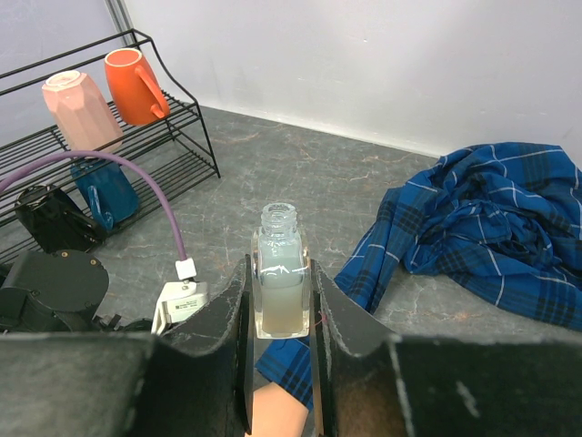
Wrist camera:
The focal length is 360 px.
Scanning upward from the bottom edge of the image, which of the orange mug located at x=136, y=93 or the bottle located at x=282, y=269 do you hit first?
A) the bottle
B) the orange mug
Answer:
A
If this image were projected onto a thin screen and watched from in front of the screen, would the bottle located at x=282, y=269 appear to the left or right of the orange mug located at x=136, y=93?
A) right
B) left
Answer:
A
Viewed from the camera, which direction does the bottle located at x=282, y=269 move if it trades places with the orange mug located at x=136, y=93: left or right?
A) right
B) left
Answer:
B
